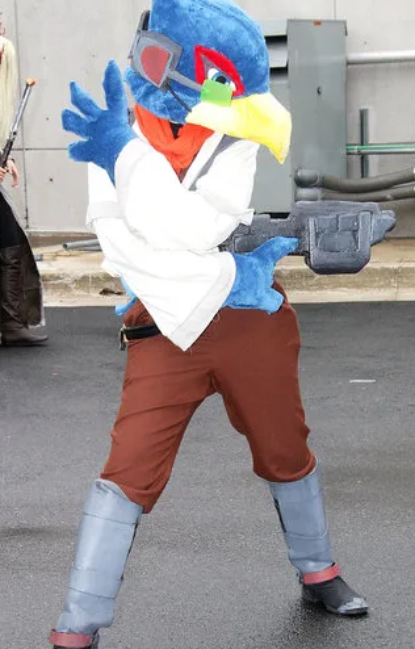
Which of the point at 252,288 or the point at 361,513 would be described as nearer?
the point at 252,288

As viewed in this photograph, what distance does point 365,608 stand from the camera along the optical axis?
14.3 ft

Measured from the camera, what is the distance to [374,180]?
12.1m

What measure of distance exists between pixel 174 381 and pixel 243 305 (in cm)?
28

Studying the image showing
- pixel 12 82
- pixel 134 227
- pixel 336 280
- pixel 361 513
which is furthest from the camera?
pixel 336 280

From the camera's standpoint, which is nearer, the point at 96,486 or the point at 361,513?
the point at 96,486

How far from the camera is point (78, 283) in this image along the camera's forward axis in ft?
36.7

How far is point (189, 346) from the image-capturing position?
3.94 metres

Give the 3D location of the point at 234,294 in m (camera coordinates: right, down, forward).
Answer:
(0.07, -0.08, 3.98)

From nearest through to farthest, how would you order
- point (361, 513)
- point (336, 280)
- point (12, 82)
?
point (361, 513)
point (12, 82)
point (336, 280)

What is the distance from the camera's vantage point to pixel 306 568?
4354mm

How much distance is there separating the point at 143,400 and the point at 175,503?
5.61 ft

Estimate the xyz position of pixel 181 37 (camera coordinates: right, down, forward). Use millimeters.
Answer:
(-68, -757, 3930)

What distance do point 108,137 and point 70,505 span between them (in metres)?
2.13

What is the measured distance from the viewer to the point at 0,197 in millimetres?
8867

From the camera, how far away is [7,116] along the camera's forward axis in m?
8.59

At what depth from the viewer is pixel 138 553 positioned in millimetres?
5002

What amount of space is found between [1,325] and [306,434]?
5.11 meters

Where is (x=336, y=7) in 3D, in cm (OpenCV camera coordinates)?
(109, -267, 1254)

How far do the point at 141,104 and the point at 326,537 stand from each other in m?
1.38

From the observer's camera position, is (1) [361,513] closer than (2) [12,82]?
Yes

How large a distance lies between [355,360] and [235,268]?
447cm

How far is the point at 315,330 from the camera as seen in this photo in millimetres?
9326
